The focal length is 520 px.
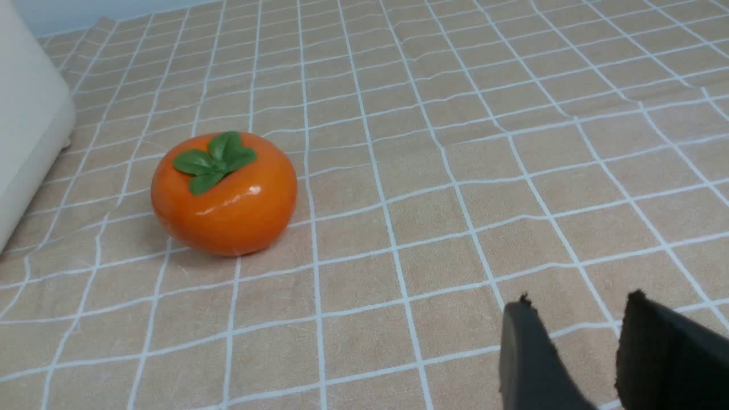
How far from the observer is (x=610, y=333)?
0.25m

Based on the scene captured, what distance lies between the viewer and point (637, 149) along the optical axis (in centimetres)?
34.8

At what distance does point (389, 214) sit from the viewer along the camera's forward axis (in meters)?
0.34

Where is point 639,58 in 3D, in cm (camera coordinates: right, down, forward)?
(21.9, -13.0, 43.1)

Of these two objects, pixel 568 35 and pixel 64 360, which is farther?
pixel 568 35

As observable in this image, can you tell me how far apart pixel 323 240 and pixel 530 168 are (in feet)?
0.49

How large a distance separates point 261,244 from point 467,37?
31.8 cm

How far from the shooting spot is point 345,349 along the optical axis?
0.888 ft

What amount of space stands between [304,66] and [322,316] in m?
0.32

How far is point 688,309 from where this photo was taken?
0.26 metres

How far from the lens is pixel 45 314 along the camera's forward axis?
1.059 ft

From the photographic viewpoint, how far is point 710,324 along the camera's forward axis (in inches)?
9.76

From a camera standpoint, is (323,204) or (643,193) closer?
(643,193)

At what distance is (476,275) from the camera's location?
0.959ft

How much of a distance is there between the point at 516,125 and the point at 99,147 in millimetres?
363

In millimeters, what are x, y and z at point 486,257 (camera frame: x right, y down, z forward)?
(65, 25, 301)

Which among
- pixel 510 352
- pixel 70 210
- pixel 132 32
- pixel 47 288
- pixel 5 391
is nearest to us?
pixel 510 352

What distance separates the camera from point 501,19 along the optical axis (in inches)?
20.78

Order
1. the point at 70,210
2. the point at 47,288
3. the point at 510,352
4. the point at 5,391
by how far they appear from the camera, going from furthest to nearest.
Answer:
the point at 70,210, the point at 47,288, the point at 5,391, the point at 510,352

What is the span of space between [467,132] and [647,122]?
0.409ft

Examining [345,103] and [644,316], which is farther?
[345,103]

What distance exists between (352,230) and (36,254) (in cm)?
23.0

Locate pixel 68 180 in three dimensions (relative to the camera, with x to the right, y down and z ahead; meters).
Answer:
(-0.257, -0.029, 0.435)
